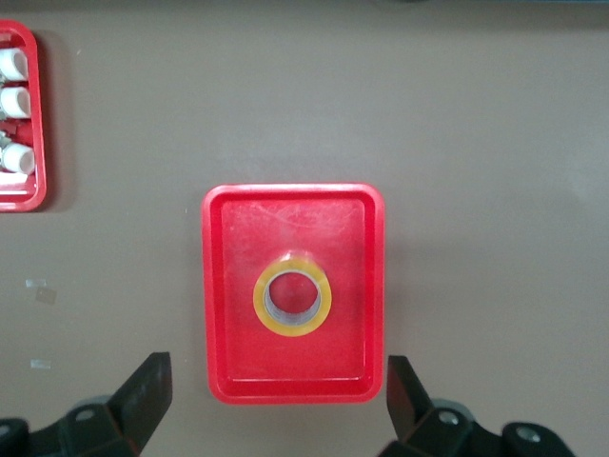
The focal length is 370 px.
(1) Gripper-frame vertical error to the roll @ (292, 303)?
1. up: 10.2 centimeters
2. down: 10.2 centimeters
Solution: 2.
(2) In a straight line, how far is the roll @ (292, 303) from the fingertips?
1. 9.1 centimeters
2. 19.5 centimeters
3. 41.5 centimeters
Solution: 3.
